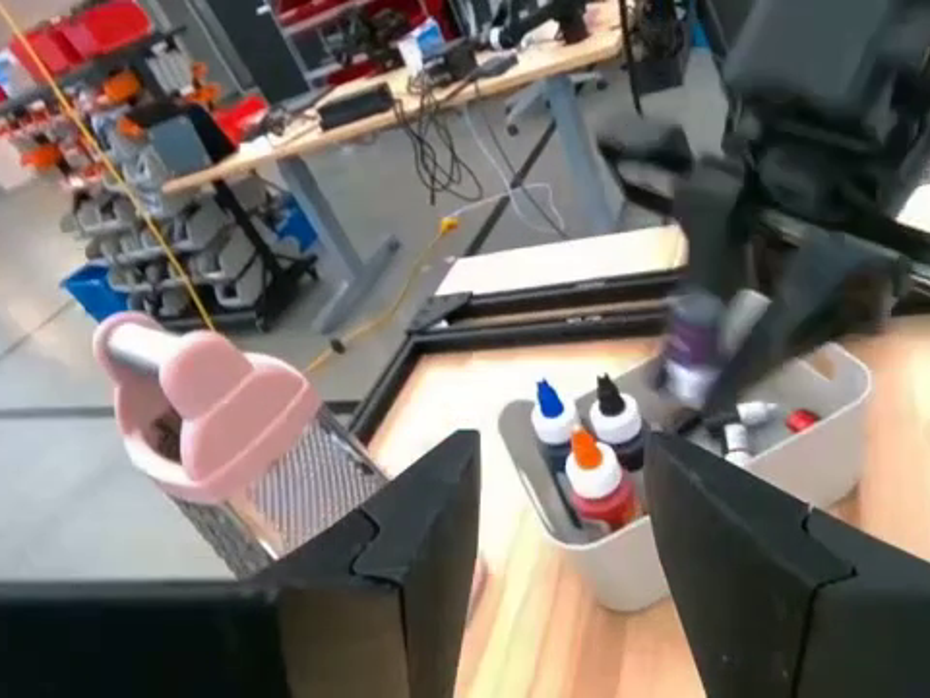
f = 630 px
Given the gripper's current pointing direction, how far ahead of the fingertips is the jar at (700, 353) (inches)? A rough figure will do. Tell me briefly.
Answer:
The along-axis distance from the fingertips to the jar at (700, 353) works out to 5in.
Is the gripper pointing at the jar at (700, 353) tightly enough, meaning within 2in? Answer yes or no.
Answer:
No
